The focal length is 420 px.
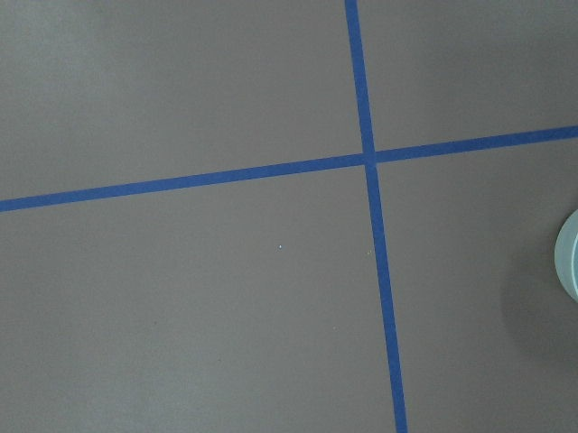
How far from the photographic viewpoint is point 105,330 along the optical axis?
0.38 m

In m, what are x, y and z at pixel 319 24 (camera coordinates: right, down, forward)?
(0.026, -0.164, 0.354)

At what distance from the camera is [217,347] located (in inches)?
14.95

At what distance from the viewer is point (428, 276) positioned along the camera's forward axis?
365 mm

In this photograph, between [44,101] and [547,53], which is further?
[44,101]

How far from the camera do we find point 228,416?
384 mm

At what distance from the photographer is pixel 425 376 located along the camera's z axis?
37.1cm

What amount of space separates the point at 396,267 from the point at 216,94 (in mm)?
217

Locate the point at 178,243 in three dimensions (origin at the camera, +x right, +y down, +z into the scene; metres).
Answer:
(-0.099, 0.022, 0.374)

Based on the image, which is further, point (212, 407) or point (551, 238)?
point (212, 407)

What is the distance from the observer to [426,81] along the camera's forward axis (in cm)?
35.3

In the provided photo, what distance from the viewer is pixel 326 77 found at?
0.36 metres

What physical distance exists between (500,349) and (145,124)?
1.208 ft

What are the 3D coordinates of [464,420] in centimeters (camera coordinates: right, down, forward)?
(15.6, 18.1, 37.2)

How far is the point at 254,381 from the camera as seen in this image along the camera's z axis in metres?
0.38

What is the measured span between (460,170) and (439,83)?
0.07 meters

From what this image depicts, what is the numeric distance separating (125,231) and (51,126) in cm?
11.3

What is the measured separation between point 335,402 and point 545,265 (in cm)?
21.9

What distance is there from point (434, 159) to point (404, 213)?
0.05 meters

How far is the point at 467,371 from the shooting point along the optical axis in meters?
0.37
